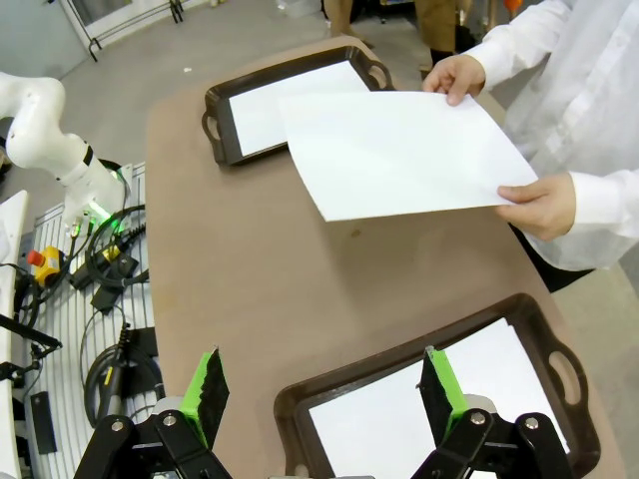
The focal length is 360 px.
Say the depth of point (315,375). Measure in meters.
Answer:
approx. 0.471 meters
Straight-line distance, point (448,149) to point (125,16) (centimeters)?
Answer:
approx. 448.4 centimeters
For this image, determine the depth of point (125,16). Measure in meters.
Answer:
approx. 3.109 meters
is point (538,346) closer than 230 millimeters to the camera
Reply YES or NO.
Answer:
NO
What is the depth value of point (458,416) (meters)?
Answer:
approx. 0.092 meters
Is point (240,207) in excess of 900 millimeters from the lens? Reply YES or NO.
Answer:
NO
